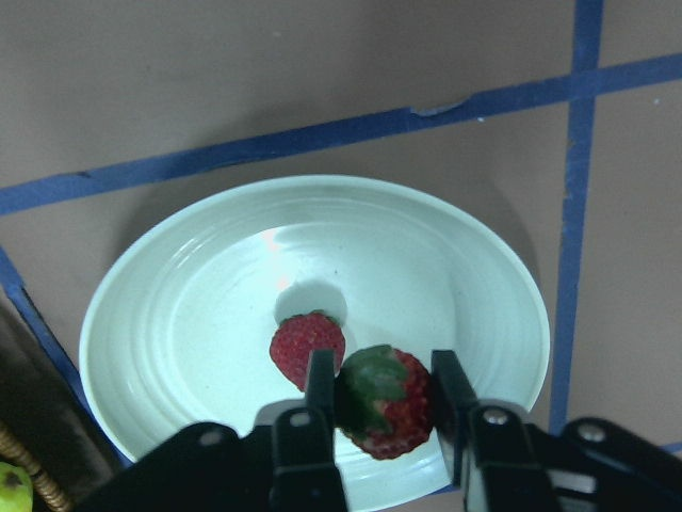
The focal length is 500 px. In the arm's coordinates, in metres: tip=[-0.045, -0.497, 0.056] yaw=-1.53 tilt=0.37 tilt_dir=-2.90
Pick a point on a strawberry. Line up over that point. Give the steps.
Strawberry: at (382, 386)
Spot straight below the gripper: (385, 375)
Error right in the picture ≈ -0.003 m
Error up in the picture ≈ 0.009 m, after correcting for the viewing angle (in raw pixels, the point is below the landing spot)
Picture right, in the arm's axes = (cos(yaw), sin(yaw)) = (cos(-1.53), sin(-1.53)) = (0.041, -0.999)
Picture up, in the arm's axes = (-sin(yaw), cos(yaw)) = (0.999, 0.041)
Move = error right × picture right + error up × picture up = -0.003 × (0.041, -0.999) + 0.009 × (0.999, 0.041) = (0.009, 0.003) m
Goal = tip + move = (-0.045, -0.497) + (0.009, 0.003) = (-0.036, -0.494) m
Distance to move = √(0.009² + 0.003²) = 0.009 m
Lined up to begin with (within 0.02 m)? 0.009 < 0.02, so yes
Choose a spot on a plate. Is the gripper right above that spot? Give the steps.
Plate: at (412, 276)
Spot straight below the gripper: (385, 375)
Error right in the picture ≈ 0.019 m
Error up in the picture ≈ -0.003 m
Picture right, in the arm's axes = (cos(yaw), sin(yaw)) = (cos(-1.53), sin(-1.53)) = (0.041, -0.999)
Picture up, in the arm's axes = (-sin(yaw), cos(yaw)) = (0.999, 0.041)
Move = error right × picture right + error up × picture up = 0.019 × (0.041, -0.999) + (-0.003) × (0.999, 0.041) = (-0.002, -0.019) m
Goal = tip + move = (-0.045, -0.497) + (-0.002, -0.019) = (-0.047, -0.516) m
Distance to move = √((-0.002)² + (-0.019)²) = 0.019 m
Lined up (within 0.02 m)? 0.019 < 0.02, so yes
